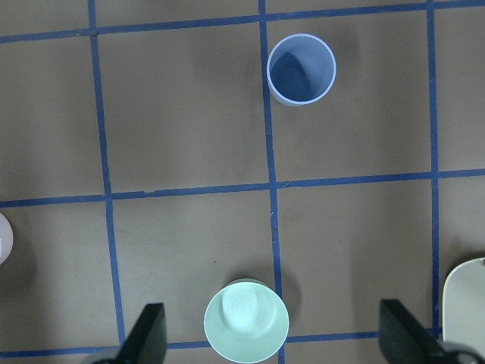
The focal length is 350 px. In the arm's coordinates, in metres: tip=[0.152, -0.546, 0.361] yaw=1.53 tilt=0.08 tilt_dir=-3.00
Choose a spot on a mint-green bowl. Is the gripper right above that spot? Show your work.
Mint-green bowl: at (247, 322)
Where the gripper would land: (257, 213)
Error right in the image ≈ -0.018 m
Error up in the image ≈ -0.168 m
Image right, in the arm's axes = (cos(yaw), sin(yaw)) = (cos(1.53), sin(1.53)) = (0.041, 0.999)
Image up, in the arm's axes = (-sin(yaw), cos(yaw)) = (-0.999, 0.041)
Move = error right × image right + error up × image up = -0.018 × (0.041, 0.999) + (-0.168) × (-0.999, 0.041) = (0.167, -0.025) m
New position = tip + move = (0.152, -0.546) + (0.167, -0.025) = (0.319, -0.571) m
Distance to move = √(0.167² + (-0.025)²) = 0.169 m
Lined up (within 0.02 m)? 0.169 ≥ 0.02, so no
